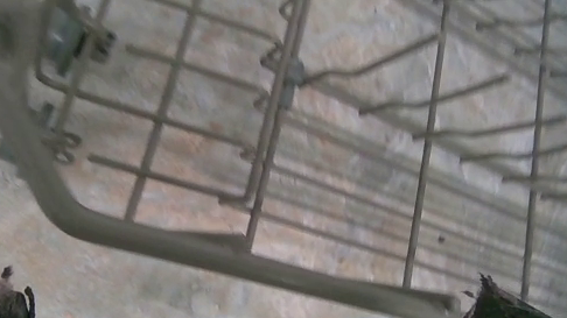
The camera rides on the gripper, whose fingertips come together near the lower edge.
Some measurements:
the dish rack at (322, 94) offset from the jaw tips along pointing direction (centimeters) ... 22
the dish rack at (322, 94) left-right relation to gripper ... right
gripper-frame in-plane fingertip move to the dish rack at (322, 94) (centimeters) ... right by 5 / down by 3
